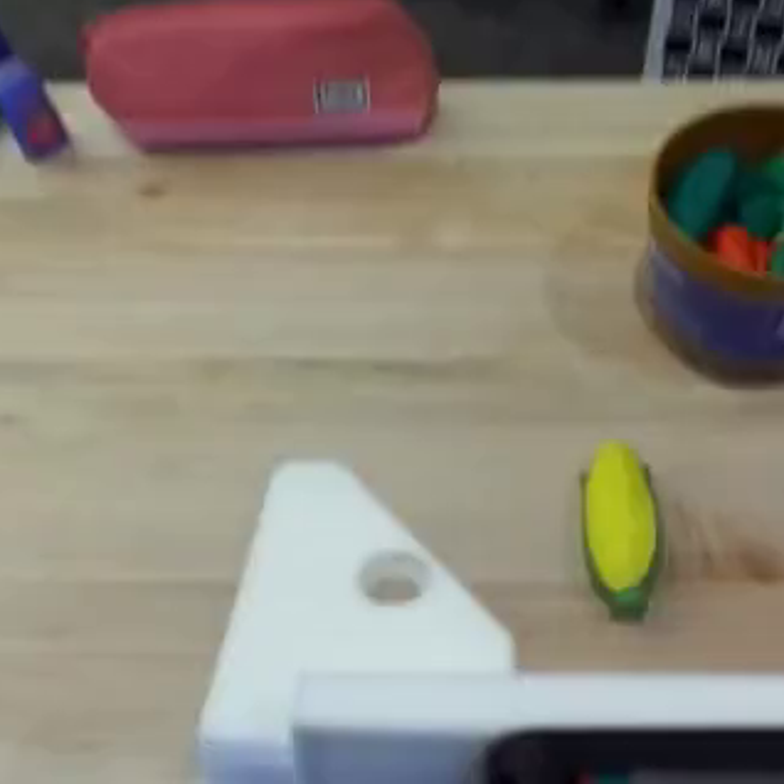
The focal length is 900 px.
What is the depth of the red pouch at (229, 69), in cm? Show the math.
Real size: about 23.3 cm
Edges: (88, 73), (433, 64)
Size in pixels = sqrt((433 - 88)^2 + (73 - 64)^2) = 345 px
Distance = focal length * real size / size in pixels = 900 * 23.3 / 345 = 60.8 cm
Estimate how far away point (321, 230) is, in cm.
59.1
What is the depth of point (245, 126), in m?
0.63
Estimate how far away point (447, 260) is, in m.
0.57
